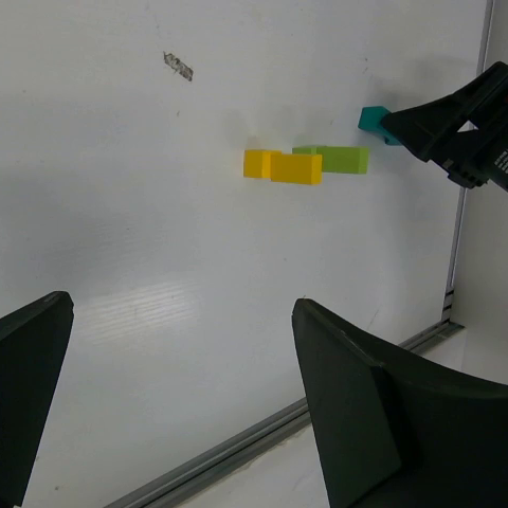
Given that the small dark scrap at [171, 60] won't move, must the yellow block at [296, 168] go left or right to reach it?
left
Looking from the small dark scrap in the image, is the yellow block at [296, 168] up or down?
down
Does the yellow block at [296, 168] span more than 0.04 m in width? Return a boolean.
false
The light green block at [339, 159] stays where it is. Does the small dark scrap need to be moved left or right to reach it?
right
